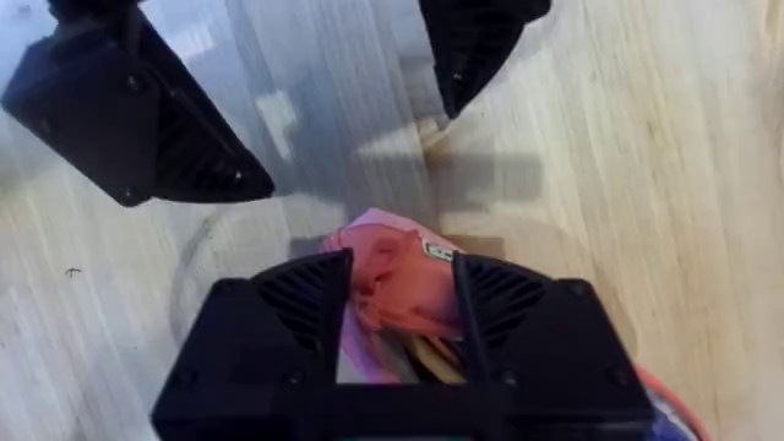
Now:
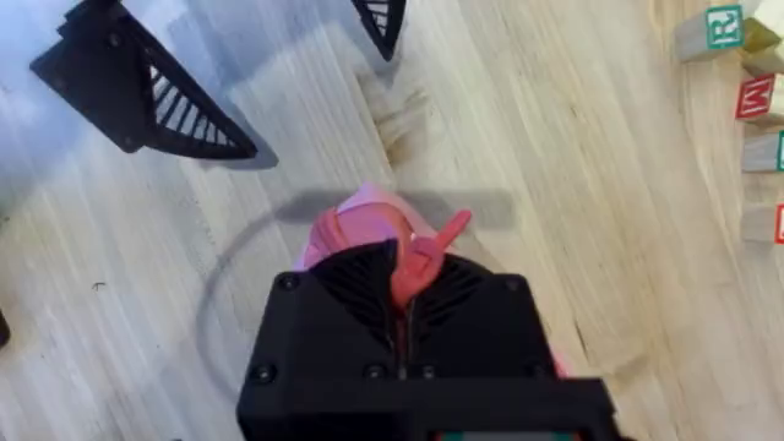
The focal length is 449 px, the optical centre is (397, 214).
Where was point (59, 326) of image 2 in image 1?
[24, 312]
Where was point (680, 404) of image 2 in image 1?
out of view
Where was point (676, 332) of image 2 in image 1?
[728, 398]
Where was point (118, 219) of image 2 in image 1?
[101, 197]
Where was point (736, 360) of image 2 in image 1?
out of view
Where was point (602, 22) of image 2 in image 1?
[701, 26]
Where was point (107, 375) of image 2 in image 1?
[74, 372]
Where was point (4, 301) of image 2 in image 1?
out of view
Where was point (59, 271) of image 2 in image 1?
[28, 249]
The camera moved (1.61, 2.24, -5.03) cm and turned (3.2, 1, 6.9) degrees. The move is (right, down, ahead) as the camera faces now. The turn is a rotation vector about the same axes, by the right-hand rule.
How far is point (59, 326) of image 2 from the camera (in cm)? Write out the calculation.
Match in image 1: (24, 312)
Lens distortion: small
Without the rotation = (24, 312) rotated by (-3.2, -1, -6.9) degrees = (21, 387)
Shift in y = 387 − 326 = 61 px
Pixels from centre = 387 − 214 = 173 px
Depth = (focal length × move down − pixels from centre × move ahead) / shift = (449 × 2.24 − 173 × (-5.03)) / 61 = (1005.76 − (-870.19)) / 61 = 1875.95 / 61 = 30.8 cm
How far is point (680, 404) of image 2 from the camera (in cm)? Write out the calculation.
Match in image 1: out of view, so can't triangulate
Estimated depth ≈ 35.9 cm
